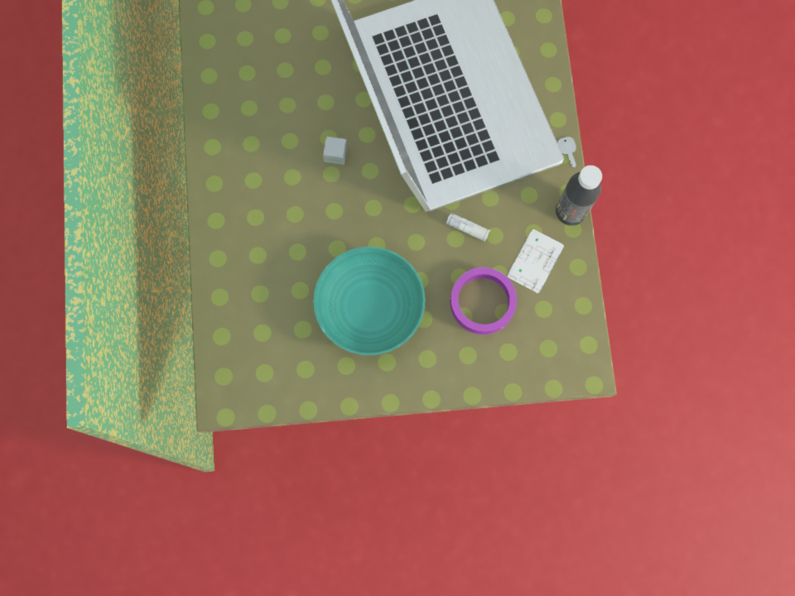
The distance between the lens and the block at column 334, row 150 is 1.5 metres.
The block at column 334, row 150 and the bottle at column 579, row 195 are 0.4 metres apart.
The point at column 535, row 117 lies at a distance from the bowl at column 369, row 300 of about 0.4 metres.
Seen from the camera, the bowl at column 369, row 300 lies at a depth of 1.5 metres.
